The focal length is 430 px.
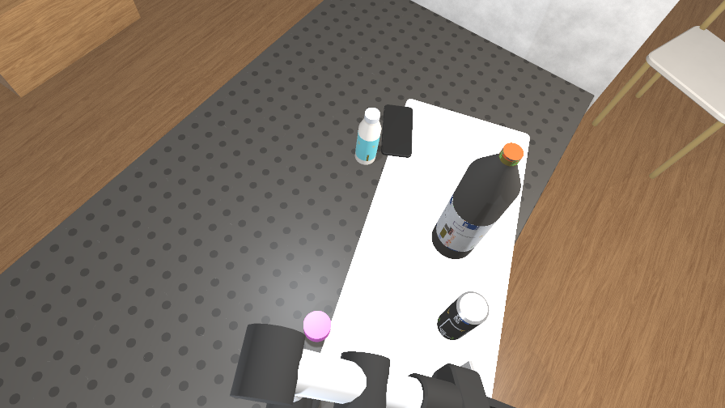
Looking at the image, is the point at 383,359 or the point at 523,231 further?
the point at 523,231

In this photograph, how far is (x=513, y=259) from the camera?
1.879 m

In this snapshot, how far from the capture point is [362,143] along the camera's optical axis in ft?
2.922

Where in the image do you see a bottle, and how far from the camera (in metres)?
(478, 201), 0.671 metres

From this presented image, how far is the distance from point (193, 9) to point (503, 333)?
7.523 ft

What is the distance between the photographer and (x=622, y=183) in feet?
6.976

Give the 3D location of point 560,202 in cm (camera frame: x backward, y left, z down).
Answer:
(-203.9, -92.8, -0.6)

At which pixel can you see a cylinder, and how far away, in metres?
(316, 326), 0.752 metres

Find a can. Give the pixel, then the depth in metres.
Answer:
[463,316], 0.677 metres

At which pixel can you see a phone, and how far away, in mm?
[397,131], 992 mm

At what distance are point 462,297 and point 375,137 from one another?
1.179ft

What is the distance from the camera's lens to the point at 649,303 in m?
1.841

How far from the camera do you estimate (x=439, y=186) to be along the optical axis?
0.943 meters

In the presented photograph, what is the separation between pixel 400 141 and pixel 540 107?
38.2 cm

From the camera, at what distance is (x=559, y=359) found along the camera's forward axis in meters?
1.697

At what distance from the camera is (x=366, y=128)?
0.853 meters

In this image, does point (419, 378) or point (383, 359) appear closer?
point (383, 359)

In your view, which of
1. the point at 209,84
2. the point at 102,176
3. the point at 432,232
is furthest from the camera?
the point at 209,84

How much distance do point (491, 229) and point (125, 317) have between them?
0.713 meters

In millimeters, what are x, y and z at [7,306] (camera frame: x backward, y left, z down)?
(-747, 610, 176)

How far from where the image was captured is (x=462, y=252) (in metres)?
0.837
